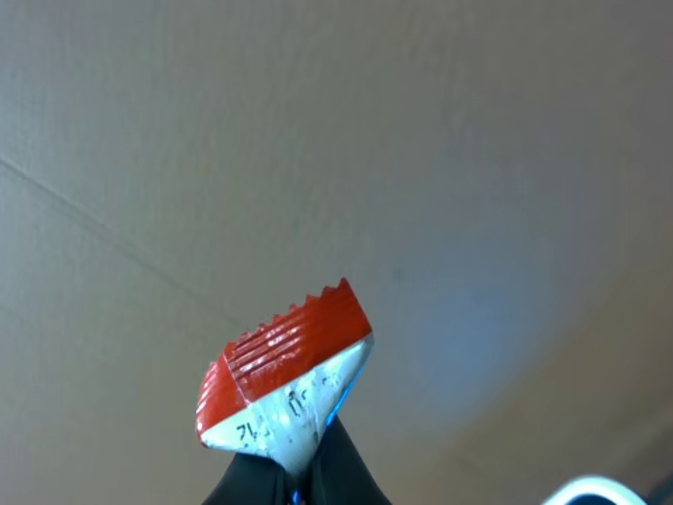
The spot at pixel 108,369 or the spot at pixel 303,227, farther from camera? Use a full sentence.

Comparing the spot at pixel 108,369 with the spot at pixel 303,227, the object at greater depth is the spot at pixel 108,369.

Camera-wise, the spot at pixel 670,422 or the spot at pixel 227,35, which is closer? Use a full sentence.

In the comparison between the spot at pixel 670,422 and the spot at pixel 227,35, the closer to the camera is the spot at pixel 227,35.

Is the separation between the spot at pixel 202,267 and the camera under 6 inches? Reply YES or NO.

NO

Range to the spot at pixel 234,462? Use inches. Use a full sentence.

The spot at pixel 234,462 lies at roughly 2.6 inches from the camera.

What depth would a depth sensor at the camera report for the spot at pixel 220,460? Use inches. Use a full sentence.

From the lens, the spot at pixel 220,460 is about 12.2 inches away.

